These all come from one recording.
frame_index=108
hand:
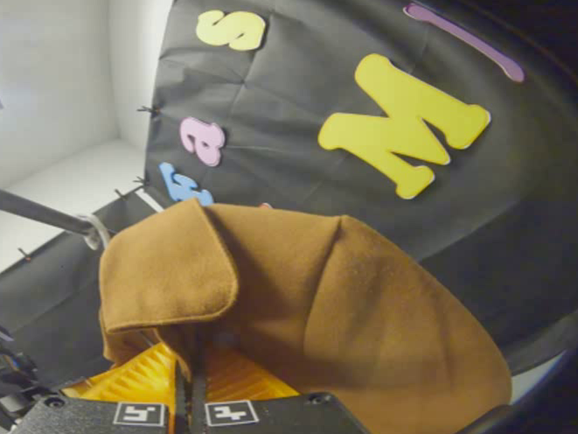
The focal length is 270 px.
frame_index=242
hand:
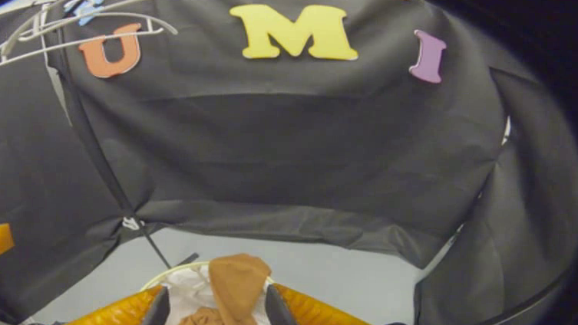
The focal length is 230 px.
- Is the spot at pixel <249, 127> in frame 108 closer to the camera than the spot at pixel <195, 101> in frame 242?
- yes
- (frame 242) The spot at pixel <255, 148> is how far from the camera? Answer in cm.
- 90.0 centimeters
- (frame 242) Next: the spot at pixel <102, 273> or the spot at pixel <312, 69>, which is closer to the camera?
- the spot at pixel <312, 69>
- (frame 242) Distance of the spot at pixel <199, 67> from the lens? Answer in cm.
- 68.9 centimeters
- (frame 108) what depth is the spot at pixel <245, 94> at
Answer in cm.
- 61.6 centimeters
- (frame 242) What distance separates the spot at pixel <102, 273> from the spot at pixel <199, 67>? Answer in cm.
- 133.7 centimeters
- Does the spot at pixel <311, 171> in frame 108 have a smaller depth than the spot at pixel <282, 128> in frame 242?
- yes
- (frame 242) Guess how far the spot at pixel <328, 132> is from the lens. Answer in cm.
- 79.4 centimeters
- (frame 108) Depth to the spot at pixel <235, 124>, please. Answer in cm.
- 70.1 centimeters
